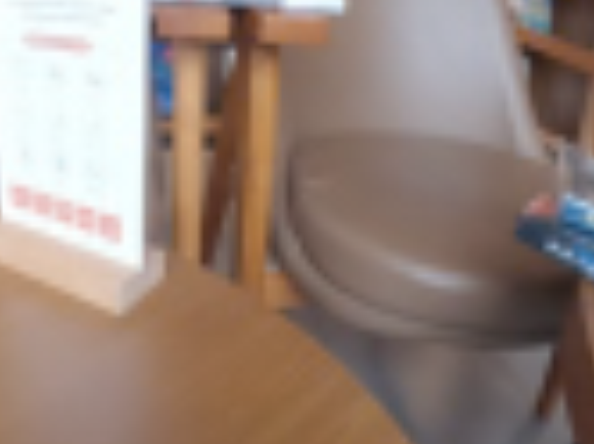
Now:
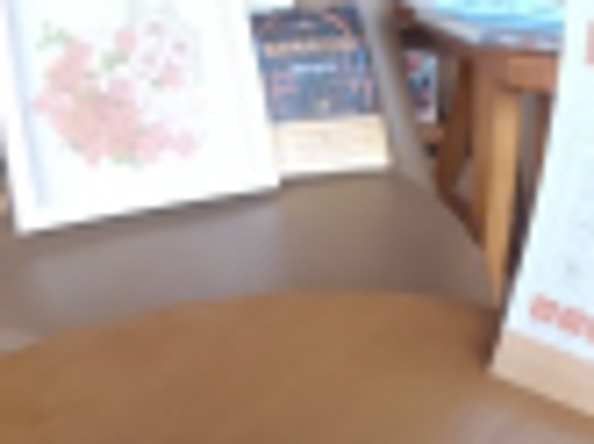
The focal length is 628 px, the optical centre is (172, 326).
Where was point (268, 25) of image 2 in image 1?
hidden
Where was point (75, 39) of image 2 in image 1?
out of view
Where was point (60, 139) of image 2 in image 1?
out of view
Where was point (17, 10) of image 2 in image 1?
out of view
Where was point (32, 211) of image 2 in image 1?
out of view
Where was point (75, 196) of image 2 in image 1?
out of view
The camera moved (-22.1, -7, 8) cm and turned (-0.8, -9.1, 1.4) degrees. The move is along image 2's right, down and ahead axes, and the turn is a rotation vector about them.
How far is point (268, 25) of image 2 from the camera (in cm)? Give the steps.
Same point in image 1: hidden, so can't triangulate
Depth by eye ≈ 69.0 cm
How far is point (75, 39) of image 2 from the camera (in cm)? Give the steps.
Same point in image 1: out of view, so can't triangulate
Depth by eye ≈ 60.7 cm
